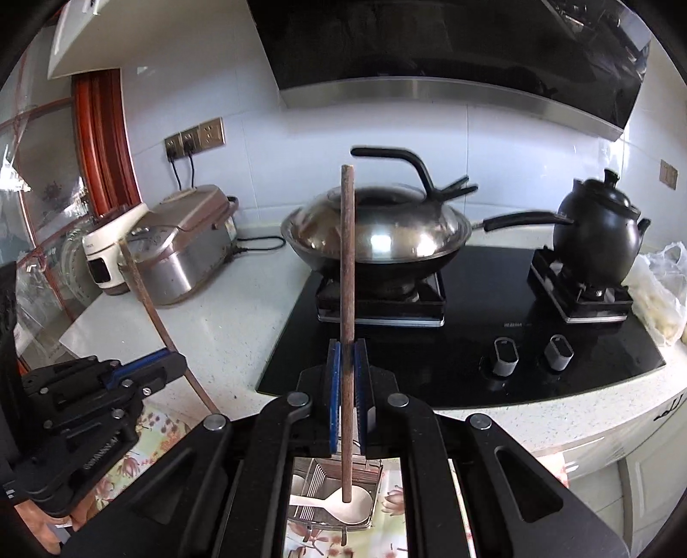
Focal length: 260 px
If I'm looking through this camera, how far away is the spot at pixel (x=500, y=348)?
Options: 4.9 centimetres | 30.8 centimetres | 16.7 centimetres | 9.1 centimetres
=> 30.8 centimetres
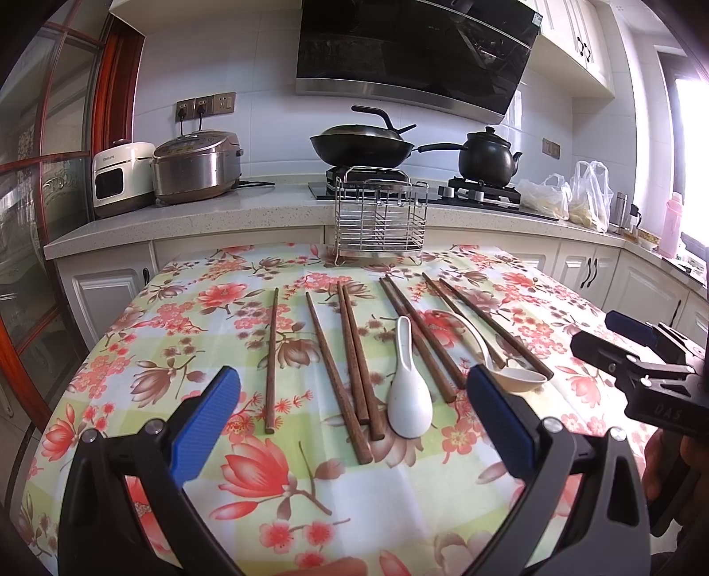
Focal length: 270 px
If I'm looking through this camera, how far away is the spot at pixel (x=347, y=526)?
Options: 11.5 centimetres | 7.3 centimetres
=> 11.5 centimetres
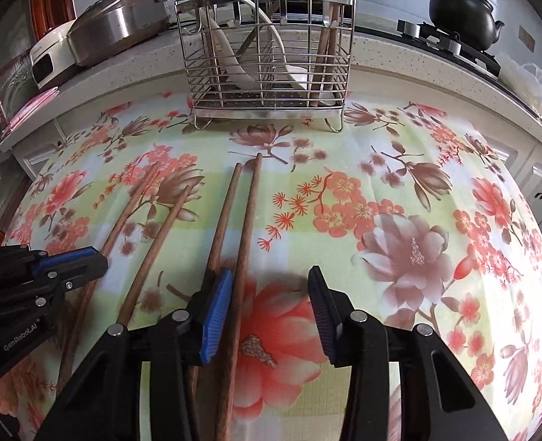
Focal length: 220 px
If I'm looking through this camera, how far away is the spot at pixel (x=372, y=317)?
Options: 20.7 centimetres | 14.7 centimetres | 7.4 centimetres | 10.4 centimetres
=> 7.4 centimetres
